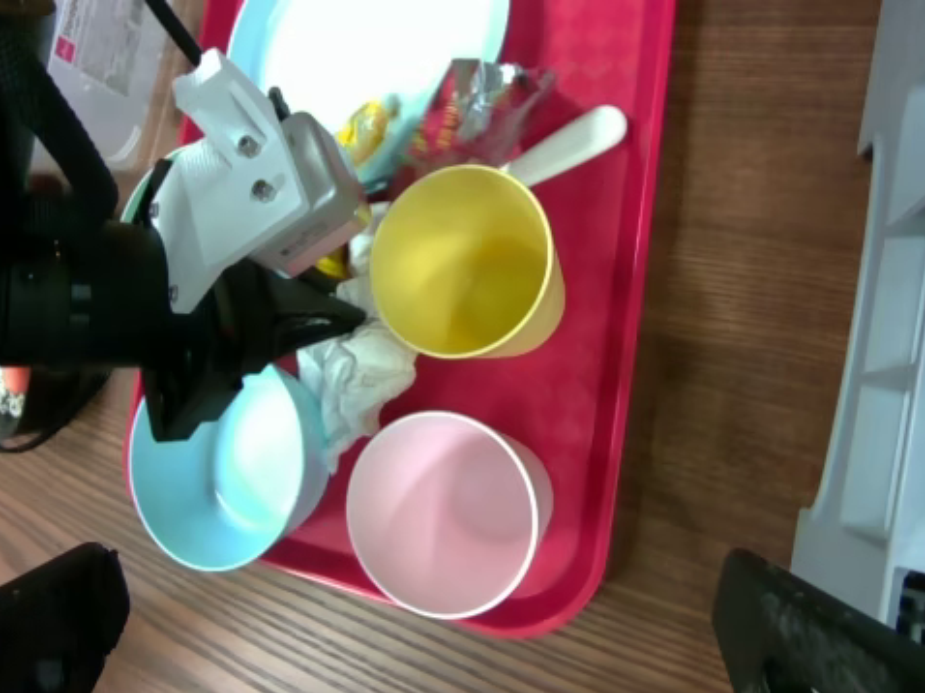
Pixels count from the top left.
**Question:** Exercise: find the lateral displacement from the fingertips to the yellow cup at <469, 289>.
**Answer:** Right by 1.0 in.

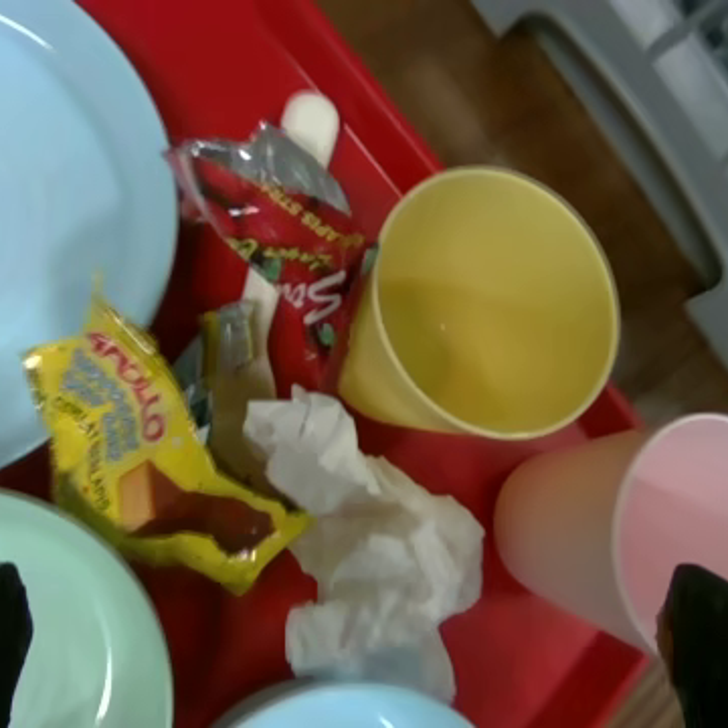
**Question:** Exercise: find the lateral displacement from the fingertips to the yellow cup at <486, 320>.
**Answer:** Right by 1.9 in.

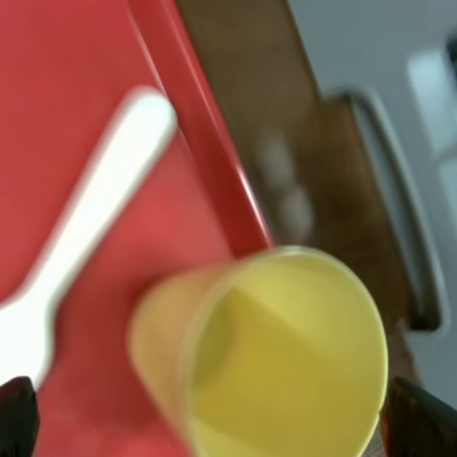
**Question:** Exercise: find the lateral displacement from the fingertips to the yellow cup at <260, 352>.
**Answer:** Right by 0.8 in.

